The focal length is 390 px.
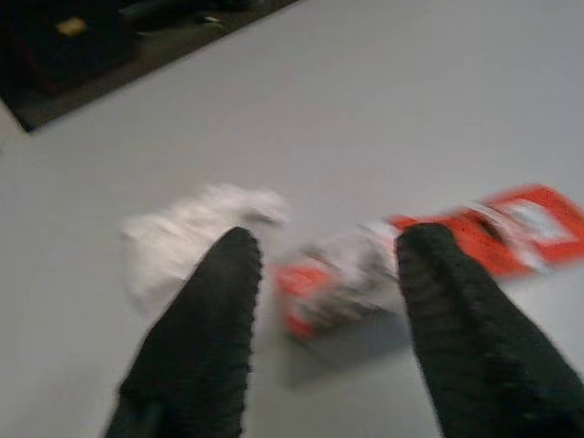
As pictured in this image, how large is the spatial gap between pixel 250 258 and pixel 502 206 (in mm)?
167

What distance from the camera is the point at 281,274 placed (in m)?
0.203

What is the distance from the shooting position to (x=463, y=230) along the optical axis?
0.622ft

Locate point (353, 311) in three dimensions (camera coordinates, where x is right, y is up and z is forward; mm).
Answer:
(28, -43, 178)

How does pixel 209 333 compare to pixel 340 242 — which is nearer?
pixel 209 333

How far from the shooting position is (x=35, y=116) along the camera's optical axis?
2.701 feet

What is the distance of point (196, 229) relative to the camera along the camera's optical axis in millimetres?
227

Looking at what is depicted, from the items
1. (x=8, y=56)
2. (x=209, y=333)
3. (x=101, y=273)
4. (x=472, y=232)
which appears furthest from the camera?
(x=8, y=56)

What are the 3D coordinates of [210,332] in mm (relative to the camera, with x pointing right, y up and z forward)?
(-14, -19, 65)

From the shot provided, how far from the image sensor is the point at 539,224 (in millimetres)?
193

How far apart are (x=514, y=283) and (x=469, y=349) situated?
139 mm

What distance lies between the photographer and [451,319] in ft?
0.223

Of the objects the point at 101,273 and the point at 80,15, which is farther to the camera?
the point at 80,15

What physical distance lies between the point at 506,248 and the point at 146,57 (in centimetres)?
93.4

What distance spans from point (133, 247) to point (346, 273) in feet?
0.427

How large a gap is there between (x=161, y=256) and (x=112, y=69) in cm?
83.0

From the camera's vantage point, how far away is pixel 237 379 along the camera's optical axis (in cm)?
7.0

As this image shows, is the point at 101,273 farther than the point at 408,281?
Yes

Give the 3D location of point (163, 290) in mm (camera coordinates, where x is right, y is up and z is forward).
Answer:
(-71, -40, 216)

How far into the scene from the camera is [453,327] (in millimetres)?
67

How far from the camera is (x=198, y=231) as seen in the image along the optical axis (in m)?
0.226

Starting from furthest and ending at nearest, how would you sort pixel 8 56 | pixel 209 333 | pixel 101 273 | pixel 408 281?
pixel 8 56 > pixel 101 273 > pixel 408 281 > pixel 209 333

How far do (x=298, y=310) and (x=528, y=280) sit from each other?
0.354 ft
